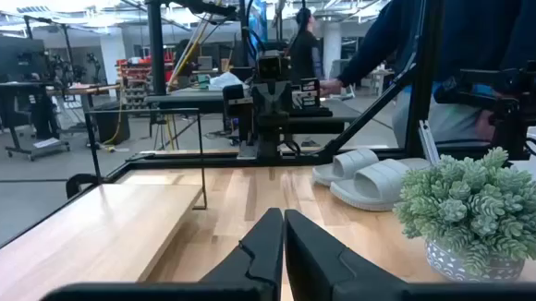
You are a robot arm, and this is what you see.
- Determine the left-right offset of the pale grey rubbery slide sandal at pixel <369, 192> from the fingertips. Report lengths in centimeters. Use a full sentence.
- With respect to the gripper tips, the lateral displacement of the pale grey rubbery slide sandal at pixel <369, 192> is 16.1 cm right.
- Moving forward 70 cm along where it's aimed, does the hand stay short of the pale grey rubbery slide sandal at pixel <369, 192>?
- No.
